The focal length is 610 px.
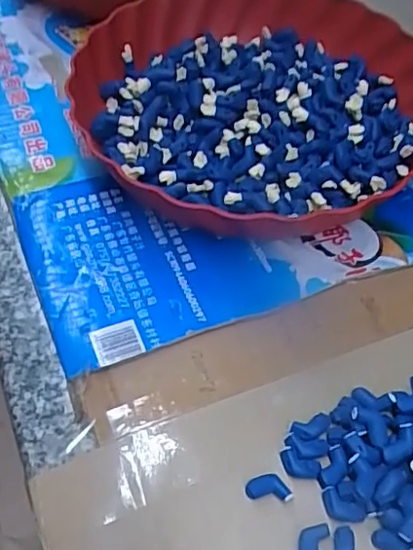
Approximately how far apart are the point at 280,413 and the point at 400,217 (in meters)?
0.172

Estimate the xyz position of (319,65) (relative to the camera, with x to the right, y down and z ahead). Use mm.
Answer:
(86, -159, 478)

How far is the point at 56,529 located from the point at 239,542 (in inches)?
3.41

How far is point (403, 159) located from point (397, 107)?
0.065 metres

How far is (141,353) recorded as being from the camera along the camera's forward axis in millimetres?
340

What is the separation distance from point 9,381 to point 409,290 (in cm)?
24.1

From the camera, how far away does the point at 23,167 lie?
437mm

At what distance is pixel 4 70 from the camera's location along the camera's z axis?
517 mm

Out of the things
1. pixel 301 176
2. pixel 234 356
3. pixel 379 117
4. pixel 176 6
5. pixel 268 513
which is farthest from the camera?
pixel 176 6

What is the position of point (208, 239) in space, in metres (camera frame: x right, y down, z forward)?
(0.002, -0.022, 0.388)

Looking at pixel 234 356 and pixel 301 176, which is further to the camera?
pixel 301 176

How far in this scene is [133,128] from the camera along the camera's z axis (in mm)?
413

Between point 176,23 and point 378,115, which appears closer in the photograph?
point 378,115

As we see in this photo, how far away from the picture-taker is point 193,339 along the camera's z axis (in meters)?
0.346

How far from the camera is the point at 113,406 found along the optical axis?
32.5cm

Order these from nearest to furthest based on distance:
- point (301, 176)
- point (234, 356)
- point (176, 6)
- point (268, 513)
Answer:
point (268, 513) → point (234, 356) → point (301, 176) → point (176, 6)

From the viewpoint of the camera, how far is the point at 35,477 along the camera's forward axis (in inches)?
11.94

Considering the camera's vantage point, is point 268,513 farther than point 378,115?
No

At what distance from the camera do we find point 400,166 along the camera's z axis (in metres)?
0.401

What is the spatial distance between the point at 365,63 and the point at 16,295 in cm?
31.6

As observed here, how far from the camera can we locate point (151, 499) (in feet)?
0.957

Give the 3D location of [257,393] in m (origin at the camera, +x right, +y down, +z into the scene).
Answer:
(0.028, 0.064, 0.326)

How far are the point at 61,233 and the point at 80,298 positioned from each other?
0.180 feet
